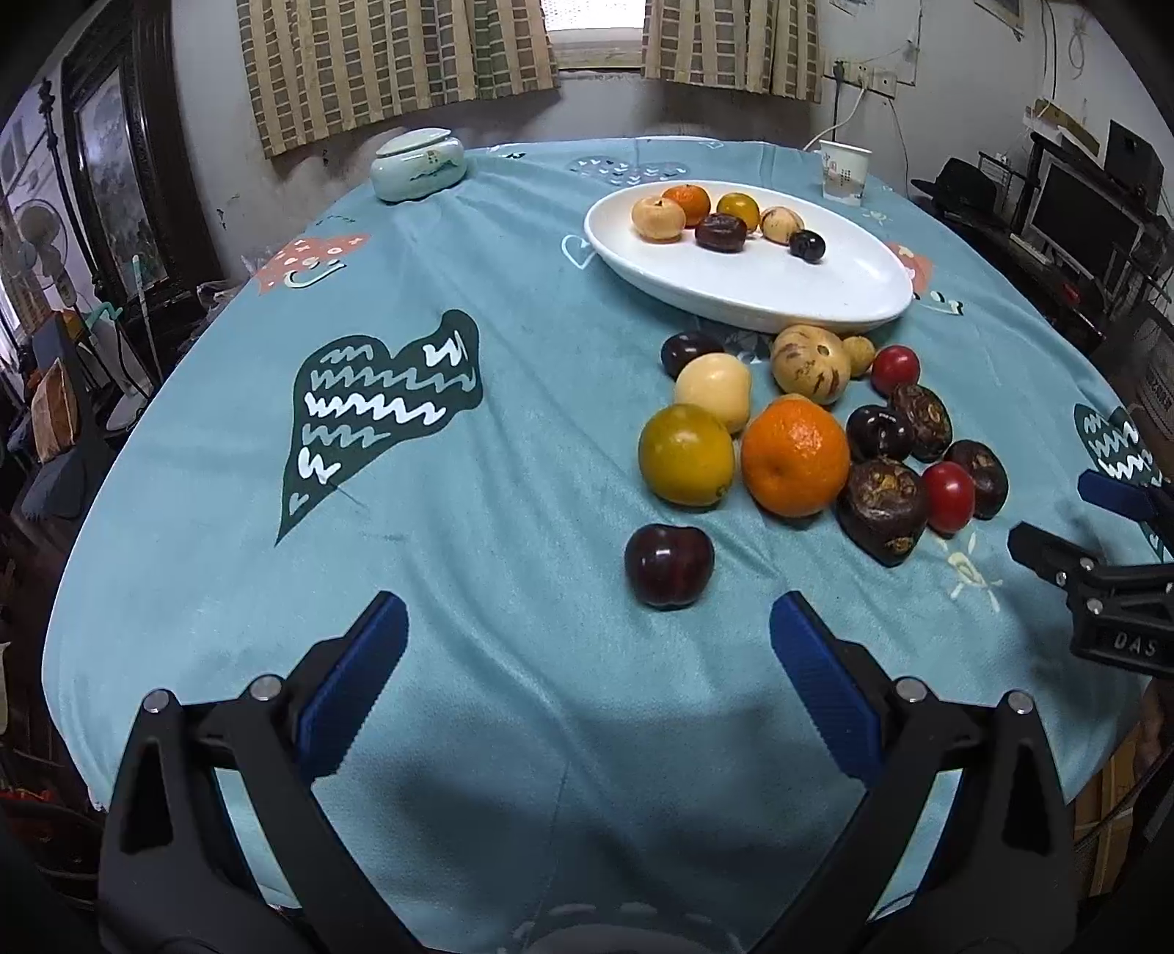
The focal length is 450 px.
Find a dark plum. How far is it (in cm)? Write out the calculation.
Position in the image: (668, 566)
Edges: (623, 563), (712, 572)
Apparent size = √((712 - 623)² + (572 - 563)²) = 89 px
Real size ≈ 3.1 cm
Depth = focal length × real size / apparent size = 450 × 3.1 / 89 = 15.7 cm
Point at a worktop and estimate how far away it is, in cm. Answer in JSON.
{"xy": [441, 514], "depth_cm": 18.4}
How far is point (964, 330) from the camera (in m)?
0.255
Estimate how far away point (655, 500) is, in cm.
18.2
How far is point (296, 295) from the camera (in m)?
0.335
